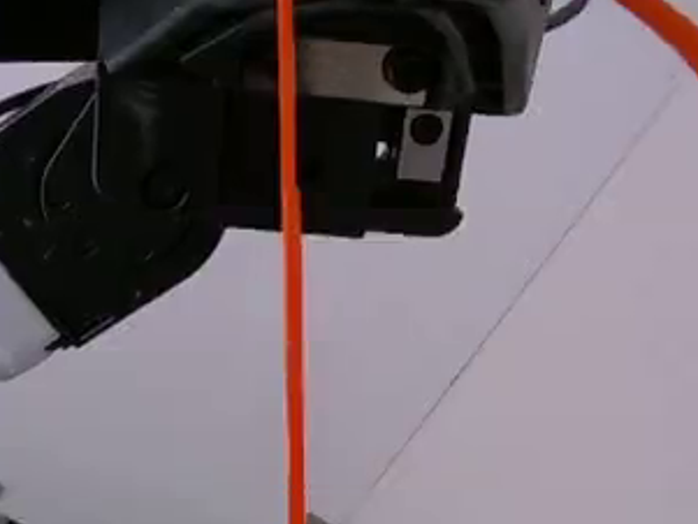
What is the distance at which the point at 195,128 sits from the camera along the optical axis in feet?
0.48

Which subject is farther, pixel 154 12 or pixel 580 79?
pixel 580 79

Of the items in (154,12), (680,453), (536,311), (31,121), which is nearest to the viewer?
(154,12)

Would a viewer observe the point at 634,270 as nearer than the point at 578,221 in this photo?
Yes

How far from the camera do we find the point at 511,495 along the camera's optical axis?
0.68 metres

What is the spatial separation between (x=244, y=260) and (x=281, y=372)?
109mm

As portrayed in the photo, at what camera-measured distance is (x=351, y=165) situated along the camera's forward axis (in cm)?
16.1

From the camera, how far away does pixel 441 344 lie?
2.777 feet

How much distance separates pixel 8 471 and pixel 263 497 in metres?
0.24

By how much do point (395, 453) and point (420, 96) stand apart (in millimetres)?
753

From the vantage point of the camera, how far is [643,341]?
2.173 ft

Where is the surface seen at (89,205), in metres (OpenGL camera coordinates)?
(-0.064, 0.014, -0.220)

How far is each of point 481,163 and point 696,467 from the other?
1.157ft

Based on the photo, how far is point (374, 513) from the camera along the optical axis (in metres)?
0.83

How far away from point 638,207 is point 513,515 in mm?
281

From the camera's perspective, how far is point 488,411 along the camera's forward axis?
2.558 feet

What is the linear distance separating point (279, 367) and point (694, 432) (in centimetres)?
37.8

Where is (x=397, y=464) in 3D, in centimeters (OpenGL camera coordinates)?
(4.5, -19.0, -85.1)

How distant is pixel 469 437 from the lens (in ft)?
2.56

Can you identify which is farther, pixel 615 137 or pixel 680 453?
pixel 615 137

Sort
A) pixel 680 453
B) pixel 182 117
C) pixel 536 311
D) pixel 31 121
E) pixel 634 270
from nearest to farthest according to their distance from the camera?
pixel 182 117, pixel 31 121, pixel 680 453, pixel 634 270, pixel 536 311

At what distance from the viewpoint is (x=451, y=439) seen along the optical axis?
2.630ft

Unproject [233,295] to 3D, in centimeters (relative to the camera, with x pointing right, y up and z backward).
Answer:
(-10.4, -3.0, -80.6)
